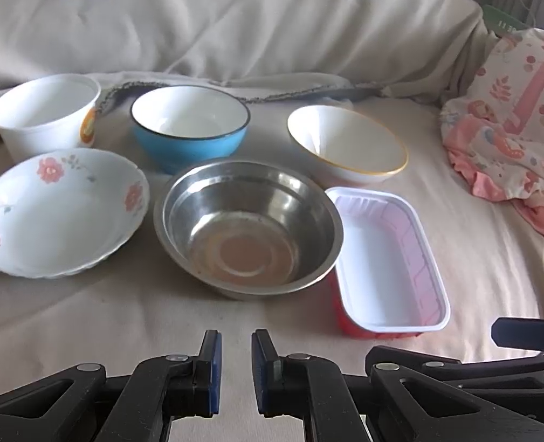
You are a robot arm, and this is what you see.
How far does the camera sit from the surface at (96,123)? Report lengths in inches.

about 20.5 inches

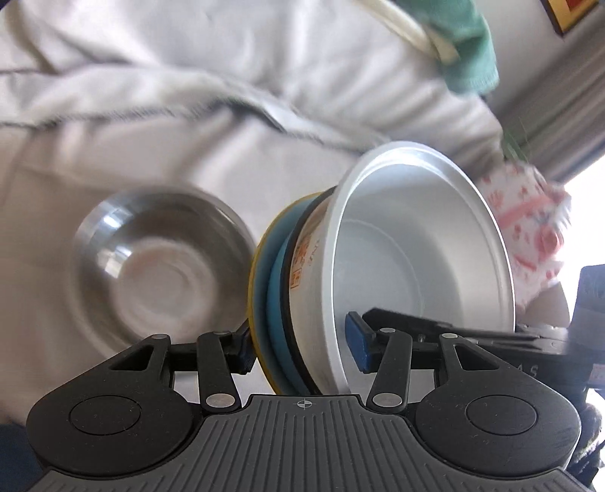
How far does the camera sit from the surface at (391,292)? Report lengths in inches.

about 6.6 inches

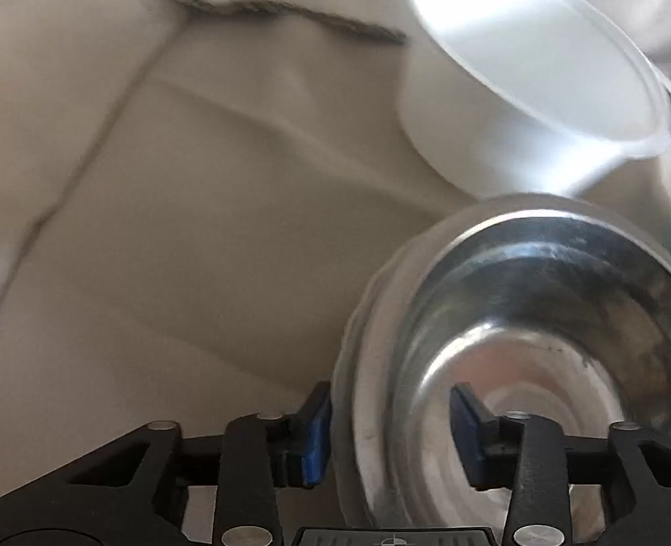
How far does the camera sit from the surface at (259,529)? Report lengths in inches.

about 2.5 inches

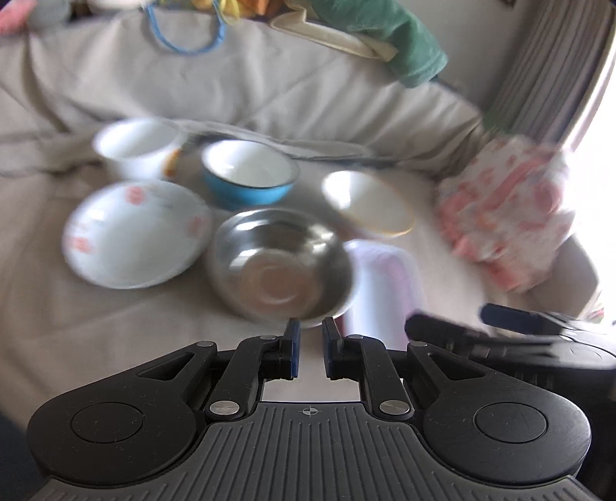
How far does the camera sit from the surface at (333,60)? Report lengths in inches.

about 21.2 inches

